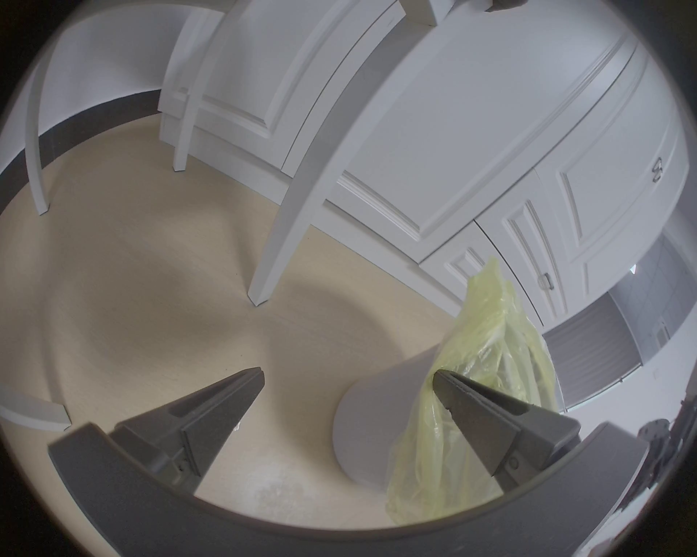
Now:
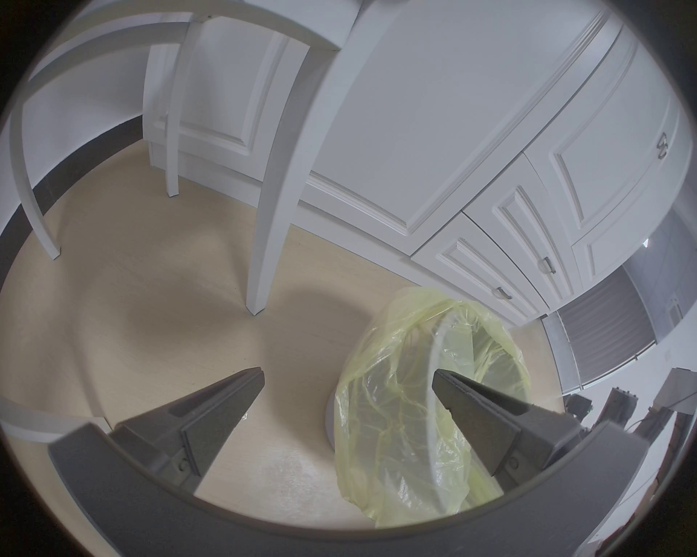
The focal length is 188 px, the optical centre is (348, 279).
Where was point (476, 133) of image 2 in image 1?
[495, 146]
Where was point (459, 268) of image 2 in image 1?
[464, 279]
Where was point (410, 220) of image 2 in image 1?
[424, 225]
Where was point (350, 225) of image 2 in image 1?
[362, 224]
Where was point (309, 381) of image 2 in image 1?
[314, 387]
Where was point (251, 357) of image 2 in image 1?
[248, 354]
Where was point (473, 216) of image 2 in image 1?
[484, 226]
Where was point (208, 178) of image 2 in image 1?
[218, 158]
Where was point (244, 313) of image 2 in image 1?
[244, 302]
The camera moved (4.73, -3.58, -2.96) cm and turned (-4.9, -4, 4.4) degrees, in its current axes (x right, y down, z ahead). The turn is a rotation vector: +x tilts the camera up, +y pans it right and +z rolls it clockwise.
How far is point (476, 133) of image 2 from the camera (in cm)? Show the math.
Match in image 1: (495, 146)
Lens distortion: too large to triangulate
Estimated depth ~ 23.9 cm
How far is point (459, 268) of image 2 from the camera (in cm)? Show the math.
Match in image 1: (464, 279)
Lens distortion: too large to triangulate
Estimated depth ~ 49.9 cm
